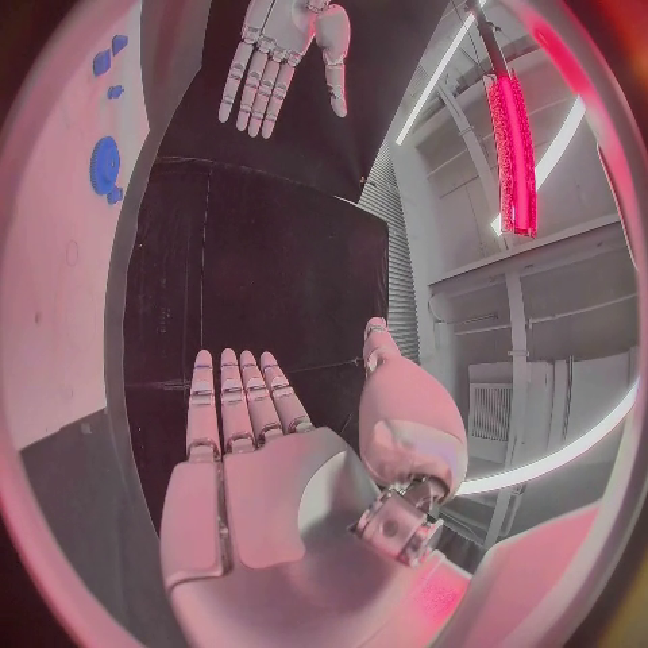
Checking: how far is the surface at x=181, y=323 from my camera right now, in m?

~0.549 metres.

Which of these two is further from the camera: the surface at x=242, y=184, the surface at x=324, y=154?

The surface at x=324, y=154.

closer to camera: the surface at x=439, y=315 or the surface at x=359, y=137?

The surface at x=359, y=137.

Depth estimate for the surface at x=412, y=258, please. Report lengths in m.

~1.481 metres.

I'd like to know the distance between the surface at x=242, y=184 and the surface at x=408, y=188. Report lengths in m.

~1.734 metres.

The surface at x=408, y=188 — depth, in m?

~1.629 metres.

